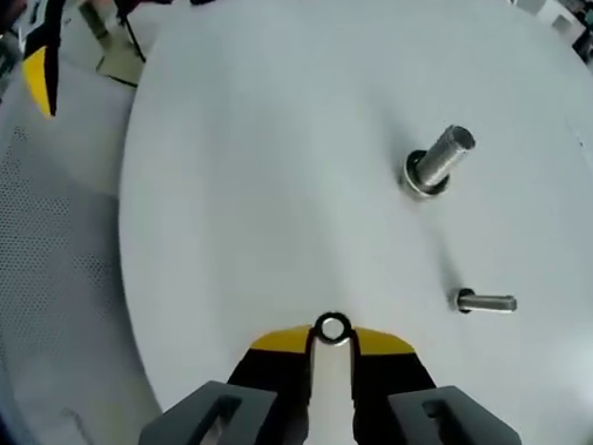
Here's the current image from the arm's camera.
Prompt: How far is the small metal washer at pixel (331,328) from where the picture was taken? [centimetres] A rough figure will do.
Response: 13

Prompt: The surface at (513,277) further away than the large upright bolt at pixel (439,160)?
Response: Yes.

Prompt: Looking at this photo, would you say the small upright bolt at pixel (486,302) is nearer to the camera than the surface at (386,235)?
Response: Yes.

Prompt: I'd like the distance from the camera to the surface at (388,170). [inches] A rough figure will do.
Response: 7

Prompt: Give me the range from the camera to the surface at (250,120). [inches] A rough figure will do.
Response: 7

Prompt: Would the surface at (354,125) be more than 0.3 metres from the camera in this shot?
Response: No.

